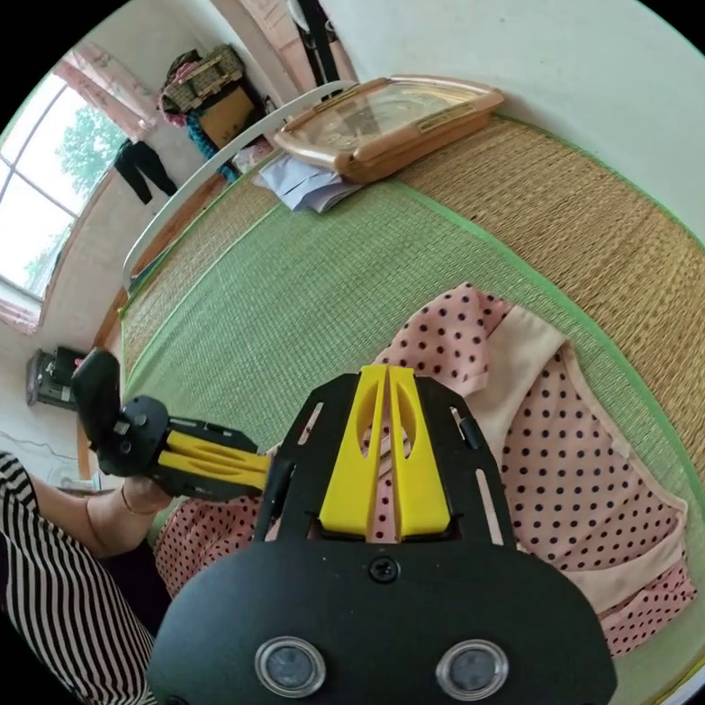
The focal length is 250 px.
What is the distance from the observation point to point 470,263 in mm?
231

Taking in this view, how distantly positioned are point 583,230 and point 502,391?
0.22 m

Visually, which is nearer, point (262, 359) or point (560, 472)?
point (560, 472)

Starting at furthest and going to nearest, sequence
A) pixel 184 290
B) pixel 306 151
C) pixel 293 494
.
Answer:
pixel 184 290 > pixel 306 151 > pixel 293 494

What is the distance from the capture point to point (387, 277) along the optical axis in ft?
0.87

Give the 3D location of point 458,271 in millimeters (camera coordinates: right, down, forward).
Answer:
(105, -83, 233)

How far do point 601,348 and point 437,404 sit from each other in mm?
198

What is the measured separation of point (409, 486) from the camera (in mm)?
64

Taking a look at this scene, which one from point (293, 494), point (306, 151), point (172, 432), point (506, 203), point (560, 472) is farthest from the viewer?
point (306, 151)

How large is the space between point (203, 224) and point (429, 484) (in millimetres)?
706

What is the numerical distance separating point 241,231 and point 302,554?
51.4 cm

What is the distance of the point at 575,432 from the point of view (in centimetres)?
13.8

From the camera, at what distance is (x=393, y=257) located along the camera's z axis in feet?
0.89

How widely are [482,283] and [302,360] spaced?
20.3 cm

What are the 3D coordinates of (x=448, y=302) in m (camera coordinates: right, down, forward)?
(0.080, -0.043, 0.200)

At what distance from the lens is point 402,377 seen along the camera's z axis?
0.353 ft

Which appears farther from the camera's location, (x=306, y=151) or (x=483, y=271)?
(x=306, y=151)

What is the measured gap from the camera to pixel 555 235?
20.2 centimetres

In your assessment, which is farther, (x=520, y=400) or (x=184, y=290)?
(x=184, y=290)

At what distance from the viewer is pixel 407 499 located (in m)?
0.06

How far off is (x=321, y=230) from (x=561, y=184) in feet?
1.09

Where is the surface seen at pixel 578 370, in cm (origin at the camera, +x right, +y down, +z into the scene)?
(18.5, 1.1, 15.5)

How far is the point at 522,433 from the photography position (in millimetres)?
156
